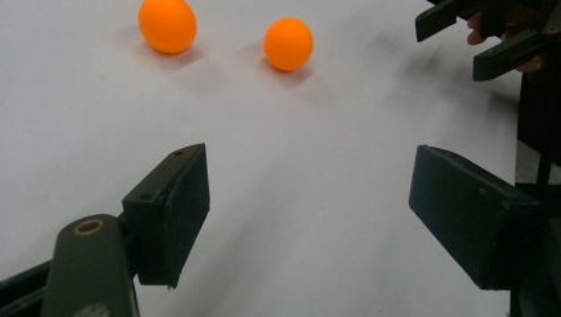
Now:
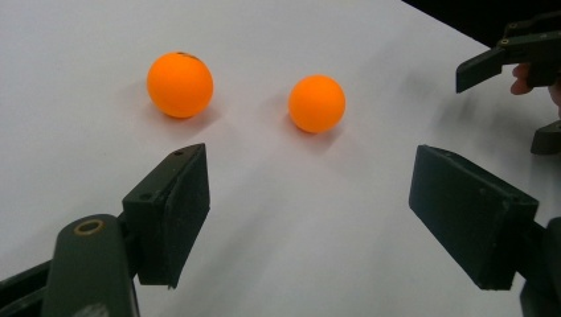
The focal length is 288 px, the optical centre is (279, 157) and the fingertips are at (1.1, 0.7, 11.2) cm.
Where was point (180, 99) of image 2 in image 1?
[168, 32]
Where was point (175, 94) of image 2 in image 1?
[163, 27]
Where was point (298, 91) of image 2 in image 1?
[272, 33]
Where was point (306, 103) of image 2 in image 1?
[280, 44]
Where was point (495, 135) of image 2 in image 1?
[455, 84]
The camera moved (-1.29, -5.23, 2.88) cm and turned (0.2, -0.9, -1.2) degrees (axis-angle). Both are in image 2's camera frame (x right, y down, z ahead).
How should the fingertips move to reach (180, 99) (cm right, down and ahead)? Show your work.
In image 1: (168, 32)
Lens distortion: small
With the camera's turn undone = (168, 32) rotated by (-0.2, 0.9, 1.2) degrees = (176, 32)
Parallax in y = 32 - 99 = -67 px
Pixels from centre = 32 - 157 = -125 px
Depth = (focal length * move down - pixels from centre * move ahead) / parallax = (288 * (-5.23) - (-125) * 2.88) / (-67) = (-1506.24 - (-360)) / (-67) = -1146.24 / (-67) = 17.1 cm
Right of the camera = (x - centre x) * depth / focal length = (180 - 279) * 17.1 / 288 = -5.9 cm
Down from the camera = (y - centre y) * depth / focal length = (99 - 157) * 17.1 / 288 = -3.4 cm
Offset = (right, down, depth) - fingertips = (-5.9, -3.4, 17.1) - (1.1, 0.7, 11.2) = (-7.0, -4.1, 5.9) cm
Is that point where the fingertips would close? no
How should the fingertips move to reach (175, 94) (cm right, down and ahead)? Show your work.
In image 1: (163, 27)
Lens distortion: small
With the camera's turn undone = (163, 27) rotated by (-0.2, 0.9, 1.2) degrees = (171, 27)
Parallax in y = 27 - 94 = -67 px
Pixels from centre = 27 - 157 = -130 px
Depth = (focal length * move down - pixels from centre * move ahead) / parallax = (288 * (-5.23) - (-130) * 2.88) / (-67) = (-1506.24 - (-374.4)) / (-67) = -1131.84 / (-67) = 16.9 cm
Right of the camera = (x - centre x) * depth / focal length = (175 - 279) * 16.9 / 288 = -6.1 cm
Down from the camera = (y - centre y) * depth / focal length = (94 - 157) * 16.9 / 288 = -3.7 cm
Offset = (right, down, depth) - fingertips = (-6.1, -3.7, 16.9) - (1.1, 0.7, 11.2) = (-7.2, -4.4, 5.7) cm
Is that point where the fingertips would close? no
